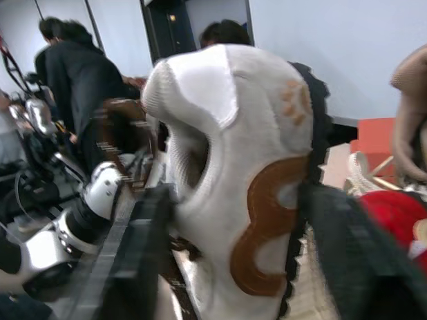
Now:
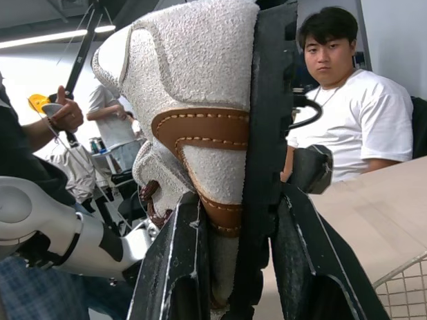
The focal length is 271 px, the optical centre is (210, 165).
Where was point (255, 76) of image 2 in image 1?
moved
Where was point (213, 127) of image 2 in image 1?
moved
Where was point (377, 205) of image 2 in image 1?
hidden
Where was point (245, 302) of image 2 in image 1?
on the gripper
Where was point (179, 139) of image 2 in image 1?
moved
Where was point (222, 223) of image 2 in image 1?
moved
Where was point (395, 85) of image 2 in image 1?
hidden
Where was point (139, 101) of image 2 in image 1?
moved
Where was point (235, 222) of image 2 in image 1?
on the gripper
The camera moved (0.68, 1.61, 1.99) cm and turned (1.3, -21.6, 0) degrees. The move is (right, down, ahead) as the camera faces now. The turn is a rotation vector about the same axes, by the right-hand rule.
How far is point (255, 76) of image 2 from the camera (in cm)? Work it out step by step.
In image 1: it moved, so can't triangulate
Depth by eye ≈ 7.0 cm
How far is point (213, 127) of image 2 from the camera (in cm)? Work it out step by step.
In image 1: it moved, so can't triangulate
Depth by eye ≈ 7.0 cm
